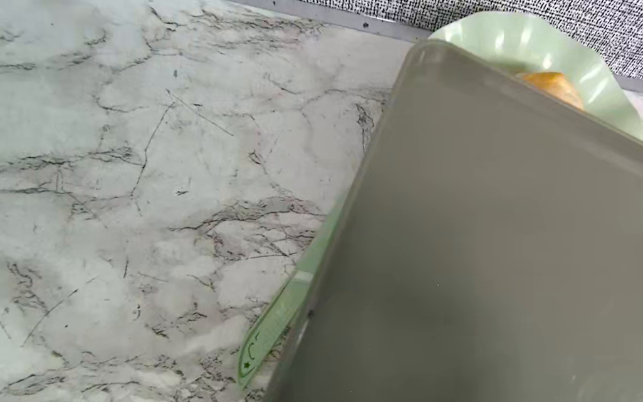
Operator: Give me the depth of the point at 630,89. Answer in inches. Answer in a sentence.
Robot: Seen from the camera, the point at 630,89 lies at a depth of 16.6in.
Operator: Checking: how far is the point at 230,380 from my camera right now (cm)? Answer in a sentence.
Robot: From the lens, the point at 230,380 is about 29.2cm away.
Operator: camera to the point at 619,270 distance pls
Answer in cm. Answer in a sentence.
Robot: The point at 619,270 lies at roughly 12.9cm from the camera.
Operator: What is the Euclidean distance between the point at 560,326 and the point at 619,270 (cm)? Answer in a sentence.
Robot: Between the point at 560,326 and the point at 619,270, the distance is 3.3cm.
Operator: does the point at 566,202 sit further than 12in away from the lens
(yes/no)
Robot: No
